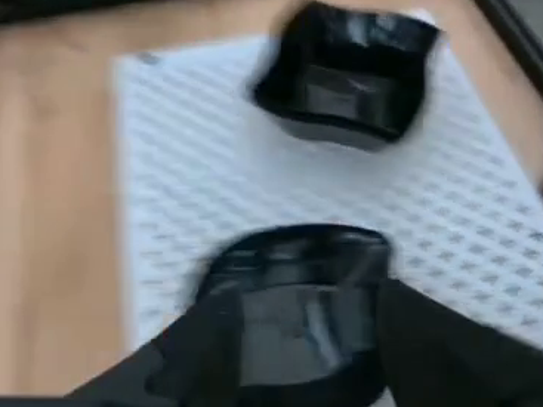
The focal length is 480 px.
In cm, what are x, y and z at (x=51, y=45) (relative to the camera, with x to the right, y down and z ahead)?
(-24.4, -17.5, 52.8)

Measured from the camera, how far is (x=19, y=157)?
17.51 inches

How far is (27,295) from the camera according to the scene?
36.9 cm

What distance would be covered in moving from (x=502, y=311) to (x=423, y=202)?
63 millimetres

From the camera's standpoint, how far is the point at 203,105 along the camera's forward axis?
0.940 ft

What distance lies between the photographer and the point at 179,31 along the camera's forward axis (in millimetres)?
533

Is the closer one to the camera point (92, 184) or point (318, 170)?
point (318, 170)

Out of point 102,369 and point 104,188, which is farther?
point 104,188

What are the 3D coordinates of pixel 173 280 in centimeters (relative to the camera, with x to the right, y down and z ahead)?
(-4.7, 3.7, 22.7)

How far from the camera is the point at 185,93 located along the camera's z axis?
292 mm

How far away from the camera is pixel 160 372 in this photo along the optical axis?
63mm

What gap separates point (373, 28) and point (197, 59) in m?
0.11

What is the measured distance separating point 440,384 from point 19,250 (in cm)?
39.4

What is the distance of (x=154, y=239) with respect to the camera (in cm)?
24.0

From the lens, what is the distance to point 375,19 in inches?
10.59

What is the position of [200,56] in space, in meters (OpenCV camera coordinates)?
(-0.046, -0.093, 0.309)

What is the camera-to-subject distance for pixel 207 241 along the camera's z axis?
237 mm

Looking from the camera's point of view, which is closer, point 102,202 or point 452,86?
point 452,86

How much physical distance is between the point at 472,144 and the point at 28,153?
385mm

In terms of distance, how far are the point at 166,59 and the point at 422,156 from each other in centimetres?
17.0

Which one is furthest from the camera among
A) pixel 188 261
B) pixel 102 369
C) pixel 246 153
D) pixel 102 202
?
pixel 102 202

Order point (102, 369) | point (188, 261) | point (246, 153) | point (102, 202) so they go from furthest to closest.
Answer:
point (102, 202) → point (102, 369) → point (246, 153) → point (188, 261)

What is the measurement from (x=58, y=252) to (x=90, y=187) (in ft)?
0.22
